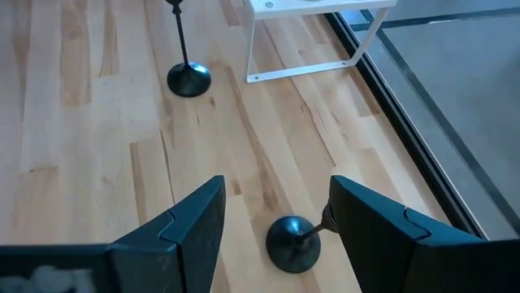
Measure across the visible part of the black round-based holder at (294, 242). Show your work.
Actual size ~ 6.3 cm
Edges: (294, 216), (309, 268)
Size in pixels = sqrt((309 - 294)**2 + (268 - 216)**2) = 54 px
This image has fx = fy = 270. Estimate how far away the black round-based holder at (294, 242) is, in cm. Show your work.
Distance = focal length * actual size / size in pixels = 270 * 6.3 / 54 = 31.5 cm
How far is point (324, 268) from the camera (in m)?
0.32
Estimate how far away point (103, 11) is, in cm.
47.7
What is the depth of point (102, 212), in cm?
32.0
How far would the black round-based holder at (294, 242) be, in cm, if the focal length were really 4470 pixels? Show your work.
Distance = focal length * actual size / size in pixels = 4470 * 6.3 / 54 = 521.5 cm
